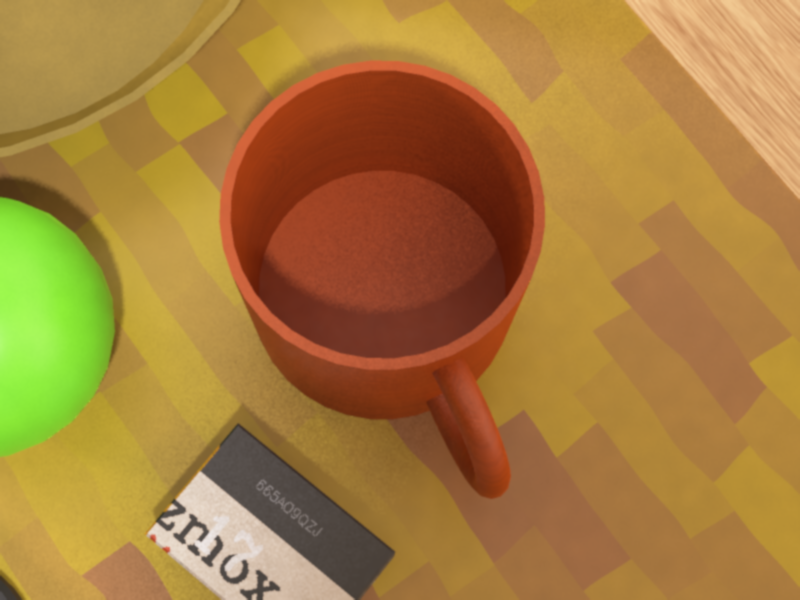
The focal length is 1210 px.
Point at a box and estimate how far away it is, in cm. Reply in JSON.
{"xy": [266, 530], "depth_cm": 35.8}
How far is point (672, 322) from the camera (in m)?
0.406
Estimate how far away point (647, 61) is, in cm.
43.0
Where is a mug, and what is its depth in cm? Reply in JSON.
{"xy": [387, 246], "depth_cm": 40.7}
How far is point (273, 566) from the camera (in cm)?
35.5
